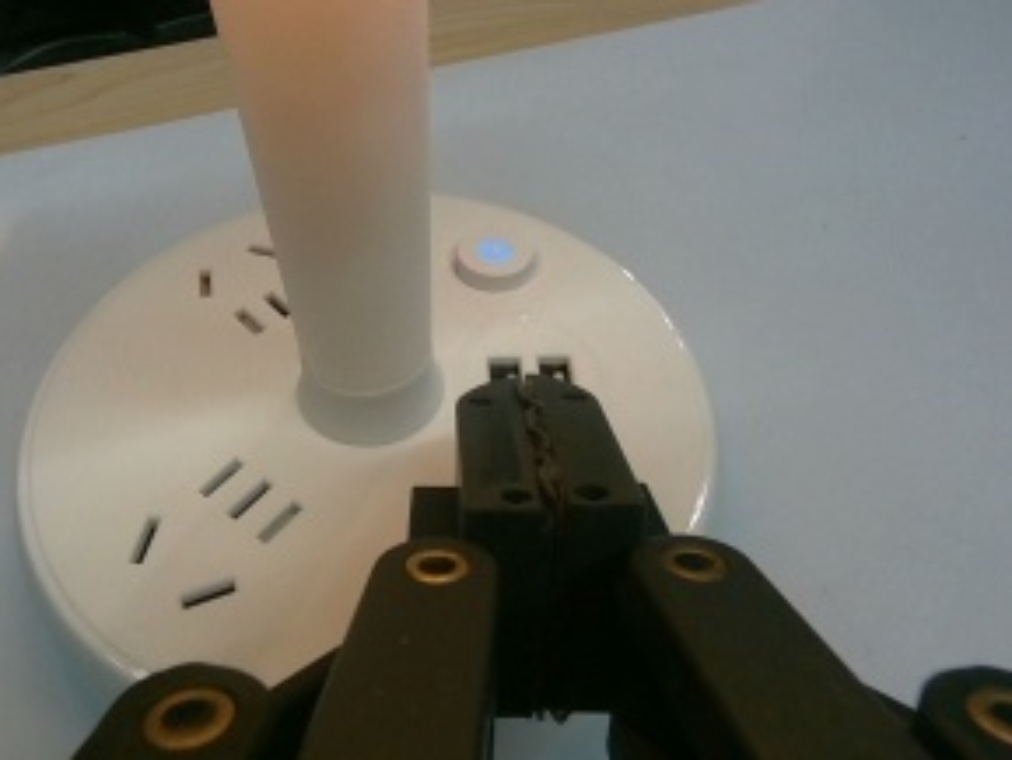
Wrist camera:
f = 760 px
Tell me the distance between the camera and the round button.
(1) 22 centimeters
(2) 15 centimeters
2
